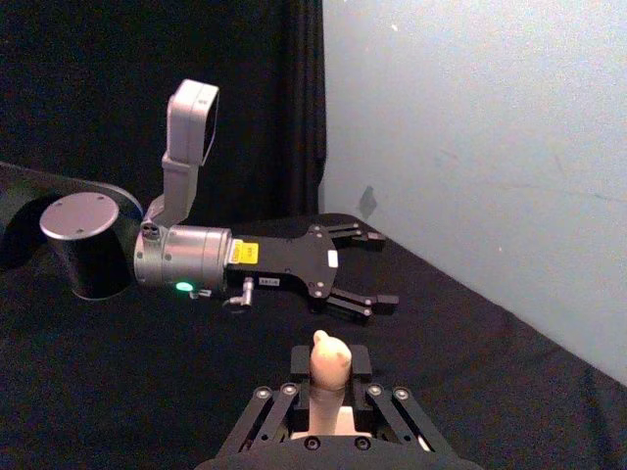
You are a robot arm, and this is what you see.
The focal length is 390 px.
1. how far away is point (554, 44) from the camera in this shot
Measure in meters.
0.413
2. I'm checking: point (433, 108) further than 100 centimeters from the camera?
no
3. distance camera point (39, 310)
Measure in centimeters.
47.6
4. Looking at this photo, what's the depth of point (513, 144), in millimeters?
477
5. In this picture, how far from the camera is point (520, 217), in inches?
19.0
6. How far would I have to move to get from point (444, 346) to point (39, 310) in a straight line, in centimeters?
49.5
